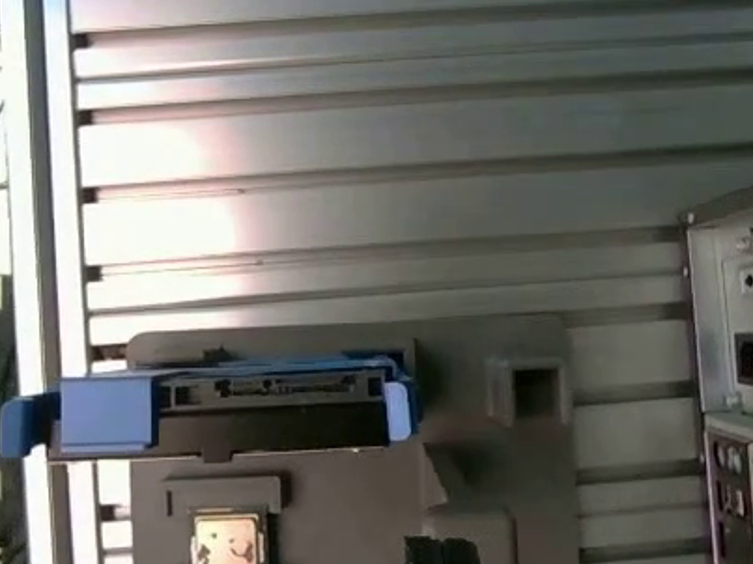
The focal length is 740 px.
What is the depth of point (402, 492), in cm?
36.2
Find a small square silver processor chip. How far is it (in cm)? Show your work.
Pixel: (225, 538)
Opposite edges: (191, 548), (260, 548)
Span in the image = 260 - 191 = 69 px
True span: about 3.2 cm
Distance from the camera = focal length * true span / span in the image = 740 * 3.2 / 69 = 34.3 cm
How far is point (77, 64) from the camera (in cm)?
37.4
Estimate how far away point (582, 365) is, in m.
0.374
